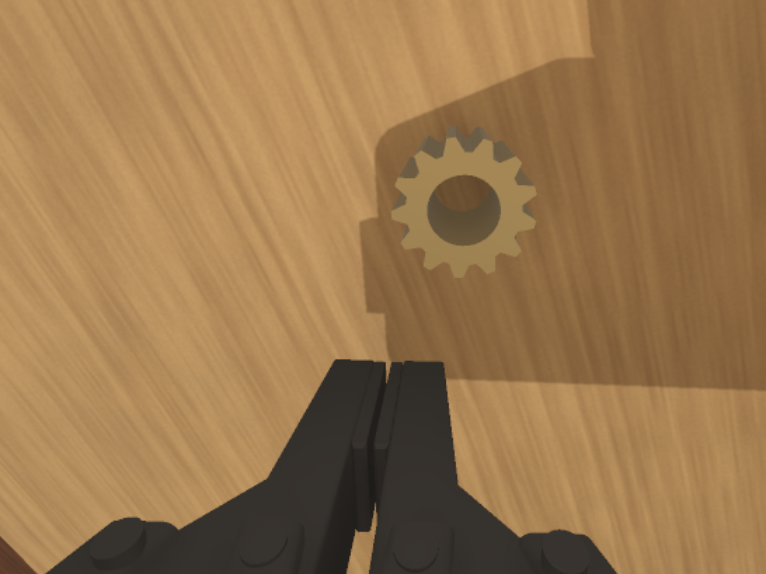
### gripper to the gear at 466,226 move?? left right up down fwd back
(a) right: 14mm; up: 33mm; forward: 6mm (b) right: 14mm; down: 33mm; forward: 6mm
a

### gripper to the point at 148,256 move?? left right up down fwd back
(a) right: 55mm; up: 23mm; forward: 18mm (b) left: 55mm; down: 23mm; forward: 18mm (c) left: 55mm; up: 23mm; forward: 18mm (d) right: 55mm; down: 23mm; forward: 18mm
c

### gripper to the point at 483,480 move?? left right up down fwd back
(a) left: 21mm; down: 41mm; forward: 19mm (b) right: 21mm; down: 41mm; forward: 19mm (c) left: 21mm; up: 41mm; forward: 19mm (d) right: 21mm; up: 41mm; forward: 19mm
b

